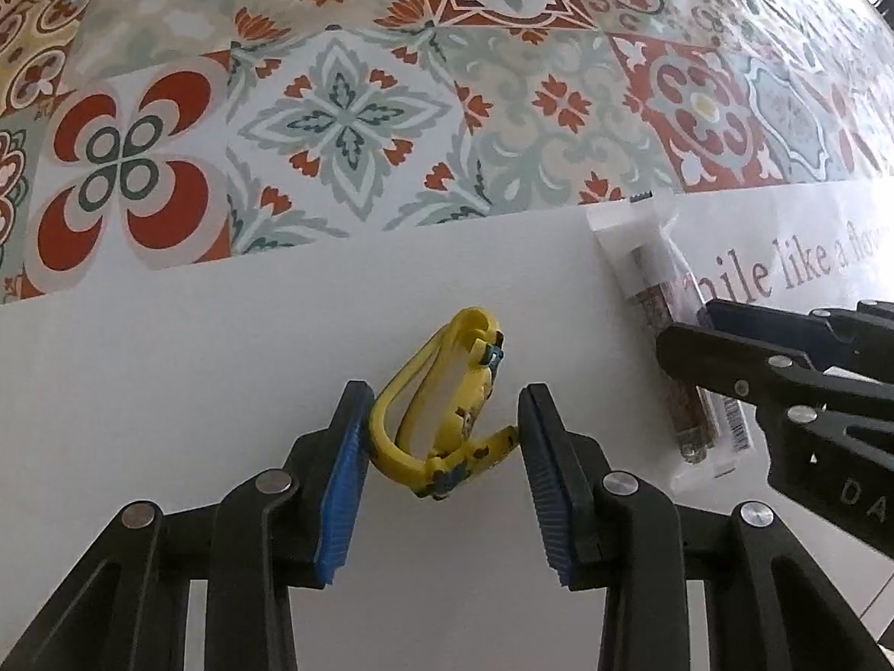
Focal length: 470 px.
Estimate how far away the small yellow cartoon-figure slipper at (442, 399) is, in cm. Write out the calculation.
True size ≈ 3.4 cm
Edges: (405, 363), (504, 459)
Size in the image = √((504 - 405)² + (459 - 363)²) = 138 px
Depth = focal length · true size / size in the image = 470 · 3.4 / 138 = 11.6 cm
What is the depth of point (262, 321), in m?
0.138
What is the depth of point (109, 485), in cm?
11.0
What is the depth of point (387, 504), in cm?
12.7
